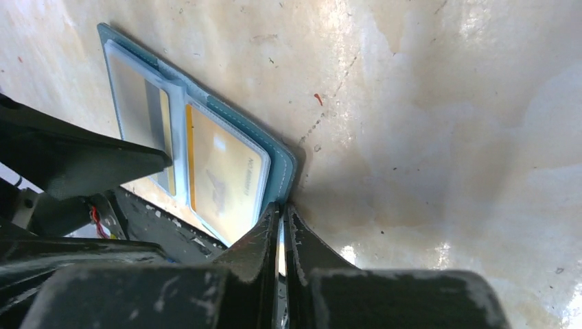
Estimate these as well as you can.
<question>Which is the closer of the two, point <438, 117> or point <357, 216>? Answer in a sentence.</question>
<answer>Out of point <438, 117> and point <357, 216>, closest to the camera is point <438, 117>.</answer>
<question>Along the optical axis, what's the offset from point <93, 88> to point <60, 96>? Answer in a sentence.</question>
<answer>The depth offset of point <60, 96> relative to point <93, 88> is 6.6 centimeters.</answer>
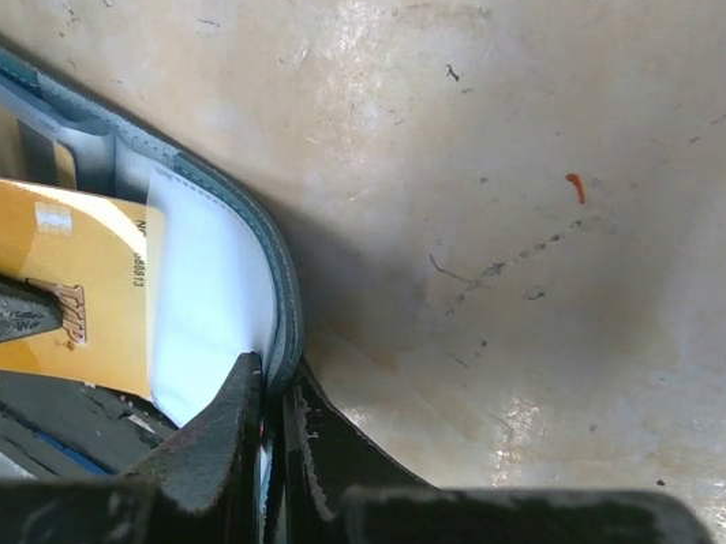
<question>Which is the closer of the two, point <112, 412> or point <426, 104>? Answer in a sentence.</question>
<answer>Out of point <112, 412> and point <426, 104>, closest to the camera is point <426, 104>.</answer>
